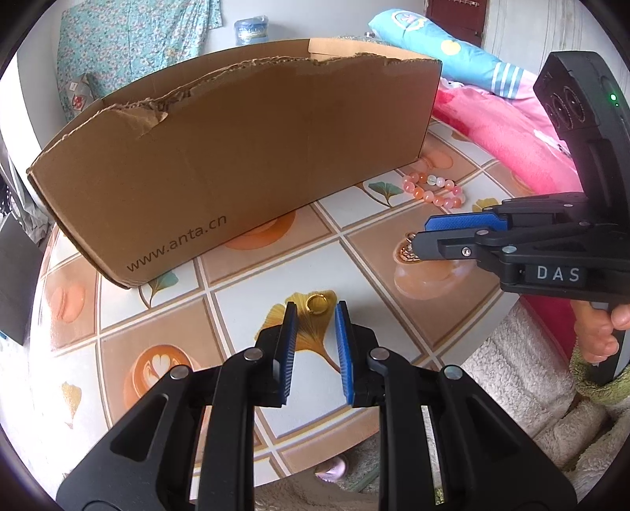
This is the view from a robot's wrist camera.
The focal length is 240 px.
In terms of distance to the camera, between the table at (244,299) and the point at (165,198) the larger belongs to the table at (244,299).
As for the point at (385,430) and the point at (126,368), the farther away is the point at (126,368).
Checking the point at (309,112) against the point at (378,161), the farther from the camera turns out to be the point at (378,161).
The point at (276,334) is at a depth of 9.3 cm.
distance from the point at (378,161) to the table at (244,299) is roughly 15.8 cm
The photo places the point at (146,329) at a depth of 12.2 cm.
